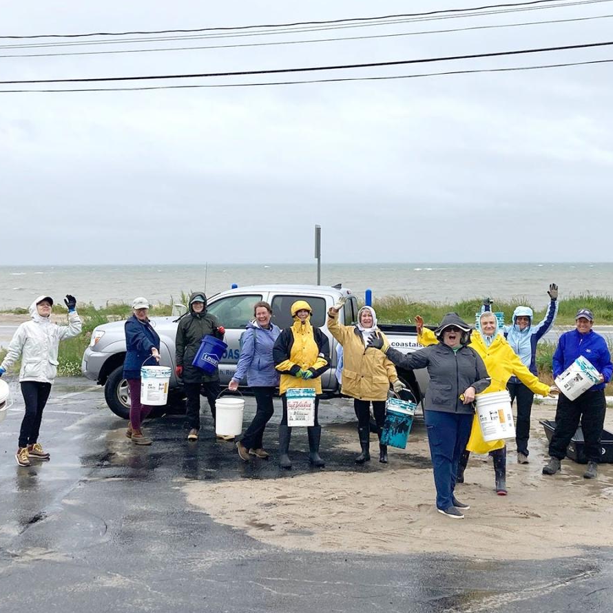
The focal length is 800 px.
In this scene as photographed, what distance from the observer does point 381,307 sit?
29451 mm

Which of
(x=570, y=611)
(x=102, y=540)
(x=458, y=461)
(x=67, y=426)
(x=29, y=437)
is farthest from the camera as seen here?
(x=67, y=426)

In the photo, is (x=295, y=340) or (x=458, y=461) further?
(x=295, y=340)

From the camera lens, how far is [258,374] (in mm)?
9002

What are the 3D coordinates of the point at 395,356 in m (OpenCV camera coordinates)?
(0.80, 0.45, 7.18)

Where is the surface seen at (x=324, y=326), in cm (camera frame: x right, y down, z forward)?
(25, 27, 1110)

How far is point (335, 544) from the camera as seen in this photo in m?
6.18

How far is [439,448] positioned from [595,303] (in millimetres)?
30944

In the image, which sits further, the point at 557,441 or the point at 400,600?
the point at 557,441

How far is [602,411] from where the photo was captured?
28.1 ft

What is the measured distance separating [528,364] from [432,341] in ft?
7.16

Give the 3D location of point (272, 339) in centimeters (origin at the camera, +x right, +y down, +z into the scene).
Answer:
(-39, 38, 917)

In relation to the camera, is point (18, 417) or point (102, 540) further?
point (18, 417)

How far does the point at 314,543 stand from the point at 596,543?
7.25 ft

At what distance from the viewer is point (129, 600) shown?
16.4ft

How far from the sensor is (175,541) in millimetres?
6191

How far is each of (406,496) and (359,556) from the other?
182cm

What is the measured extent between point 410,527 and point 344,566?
3.74 ft

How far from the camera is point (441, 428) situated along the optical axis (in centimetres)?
702

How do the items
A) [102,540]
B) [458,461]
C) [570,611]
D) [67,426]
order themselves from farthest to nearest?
[67,426] → [458,461] → [102,540] → [570,611]

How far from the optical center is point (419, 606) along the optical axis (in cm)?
499

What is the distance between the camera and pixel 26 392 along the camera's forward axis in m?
8.64

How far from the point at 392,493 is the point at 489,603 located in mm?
2706
